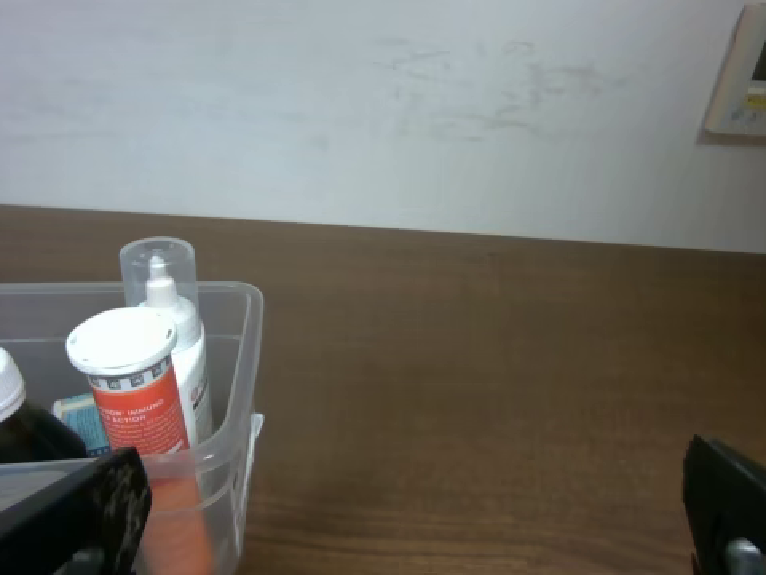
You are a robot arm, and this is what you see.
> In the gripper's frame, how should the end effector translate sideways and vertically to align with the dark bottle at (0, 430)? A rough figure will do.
left 15 cm, then down 6 cm
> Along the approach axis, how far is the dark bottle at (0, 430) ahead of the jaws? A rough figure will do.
8 cm
